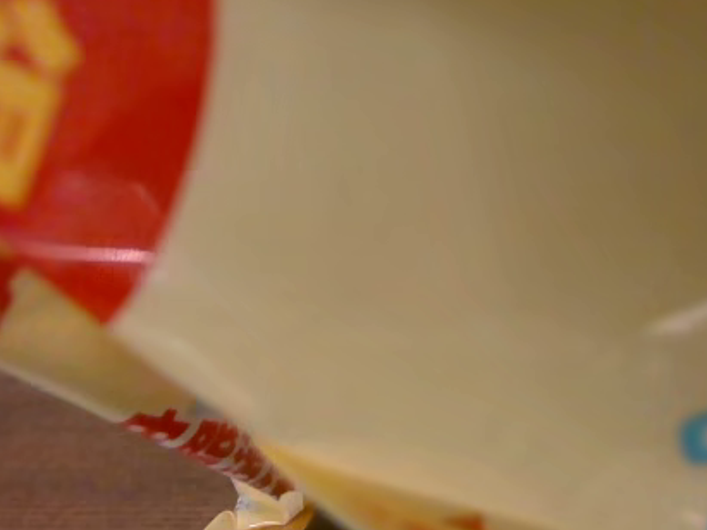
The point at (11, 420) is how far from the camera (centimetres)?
28.3 cm.

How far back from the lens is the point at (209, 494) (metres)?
0.236 m.

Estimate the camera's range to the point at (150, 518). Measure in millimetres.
240 mm.

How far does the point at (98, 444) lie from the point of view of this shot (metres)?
0.263 m.

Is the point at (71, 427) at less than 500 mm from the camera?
Yes.

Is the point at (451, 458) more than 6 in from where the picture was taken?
No.

